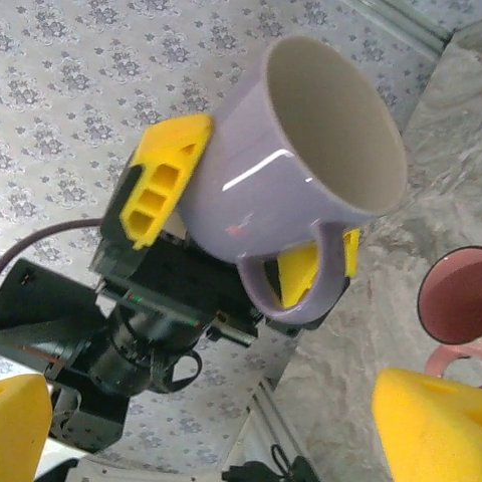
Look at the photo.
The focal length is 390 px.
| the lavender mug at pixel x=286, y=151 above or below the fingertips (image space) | above |
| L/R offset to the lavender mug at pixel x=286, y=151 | 2.7 cm right |
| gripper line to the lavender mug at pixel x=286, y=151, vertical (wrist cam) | 4.2 cm up |
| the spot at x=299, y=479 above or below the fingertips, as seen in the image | below |
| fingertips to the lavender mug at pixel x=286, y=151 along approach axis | 7.0 cm |
